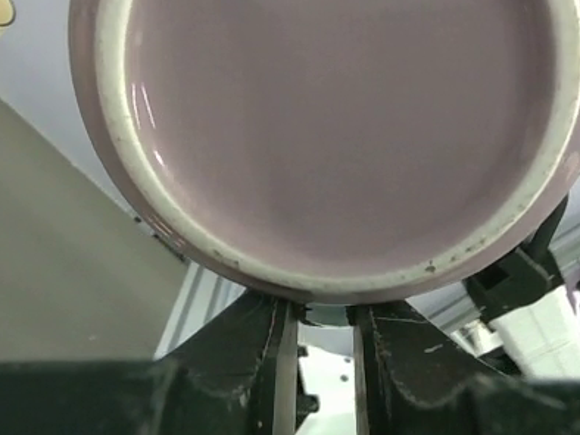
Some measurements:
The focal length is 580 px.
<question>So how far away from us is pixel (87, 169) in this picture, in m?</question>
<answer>0.658 m</answer>
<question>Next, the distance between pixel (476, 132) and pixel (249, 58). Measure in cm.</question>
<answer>3.5 cm</answer>
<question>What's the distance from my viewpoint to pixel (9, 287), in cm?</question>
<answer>47.8 cm</answer>
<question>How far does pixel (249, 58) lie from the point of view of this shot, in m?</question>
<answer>0.082 m</answer>
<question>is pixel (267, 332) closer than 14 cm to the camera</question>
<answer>yes</answer>
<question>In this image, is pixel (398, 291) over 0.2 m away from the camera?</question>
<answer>no</answer>
